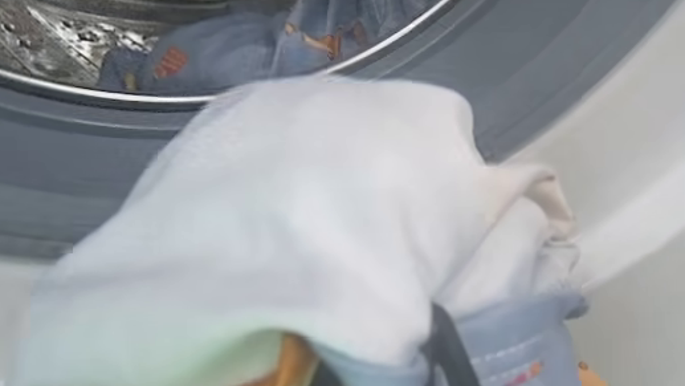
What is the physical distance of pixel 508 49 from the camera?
0.227 m

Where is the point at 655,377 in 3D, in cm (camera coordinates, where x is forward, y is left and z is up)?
(36.1, -18.3, -10.8)

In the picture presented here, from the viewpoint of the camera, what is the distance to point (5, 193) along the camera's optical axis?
0.217 metres

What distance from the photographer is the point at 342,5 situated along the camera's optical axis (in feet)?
1.072

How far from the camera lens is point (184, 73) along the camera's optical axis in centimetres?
35.3

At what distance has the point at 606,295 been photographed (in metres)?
0.282

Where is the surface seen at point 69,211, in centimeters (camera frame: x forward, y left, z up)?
(22.0, 8.8, -0.6)

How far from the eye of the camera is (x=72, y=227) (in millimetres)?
218

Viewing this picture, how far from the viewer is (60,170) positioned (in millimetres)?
232

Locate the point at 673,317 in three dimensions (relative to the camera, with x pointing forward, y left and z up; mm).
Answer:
(314, -169, -64)

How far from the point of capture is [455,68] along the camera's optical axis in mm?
245

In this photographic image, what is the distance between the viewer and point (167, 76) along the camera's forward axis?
35.6 cm
